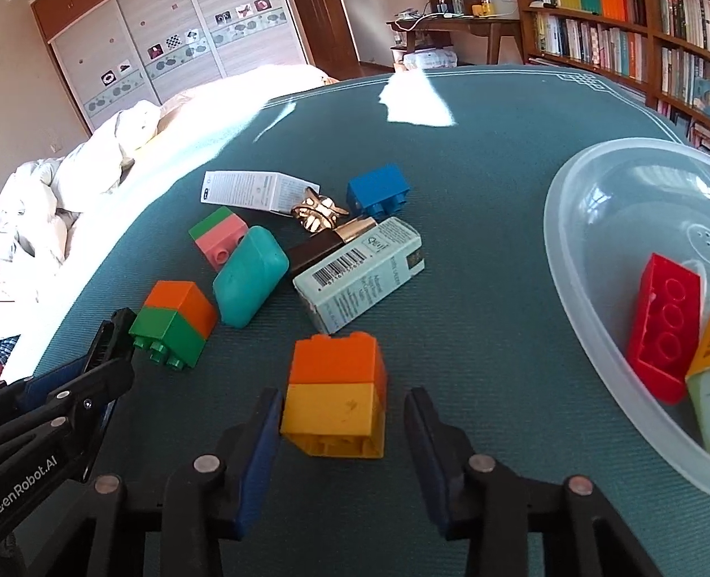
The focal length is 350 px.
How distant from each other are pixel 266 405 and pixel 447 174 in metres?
0.199

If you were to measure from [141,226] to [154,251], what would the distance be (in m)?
0.076

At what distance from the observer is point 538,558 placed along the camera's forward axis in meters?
0.074

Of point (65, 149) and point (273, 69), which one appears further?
point (65, 149)

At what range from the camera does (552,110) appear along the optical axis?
0.948 feet

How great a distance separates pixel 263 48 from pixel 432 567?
11.656ft

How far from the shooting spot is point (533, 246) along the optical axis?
0.170 meters

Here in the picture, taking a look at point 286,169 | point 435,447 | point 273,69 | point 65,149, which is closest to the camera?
point 435,447

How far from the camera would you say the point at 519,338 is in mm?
137

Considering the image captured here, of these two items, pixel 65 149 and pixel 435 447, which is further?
pixel 65 149

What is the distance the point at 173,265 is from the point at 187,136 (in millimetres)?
413

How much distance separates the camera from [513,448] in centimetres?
10.7

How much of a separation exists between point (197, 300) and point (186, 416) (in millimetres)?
63

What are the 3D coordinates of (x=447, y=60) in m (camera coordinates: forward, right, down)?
(2.170, 0.713, -1.743)

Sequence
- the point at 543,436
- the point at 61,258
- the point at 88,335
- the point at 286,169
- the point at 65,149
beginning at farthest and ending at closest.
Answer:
the point at 65,149 → the point at 61,258 → the point at 286,169 → the point at 88,335 → the point at 543,436

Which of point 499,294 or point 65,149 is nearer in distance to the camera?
point 499,294

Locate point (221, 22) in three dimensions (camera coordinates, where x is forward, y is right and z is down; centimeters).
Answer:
(231.0, -117.4, -245.8)

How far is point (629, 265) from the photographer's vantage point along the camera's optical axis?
0.462 feet

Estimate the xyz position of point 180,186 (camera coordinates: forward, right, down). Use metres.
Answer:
(0.351, -0.199, -0.121)

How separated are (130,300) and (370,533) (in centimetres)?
23.1

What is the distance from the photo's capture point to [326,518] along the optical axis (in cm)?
10.7

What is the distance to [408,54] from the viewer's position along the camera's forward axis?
219.5 centimetres

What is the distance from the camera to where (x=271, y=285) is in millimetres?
173
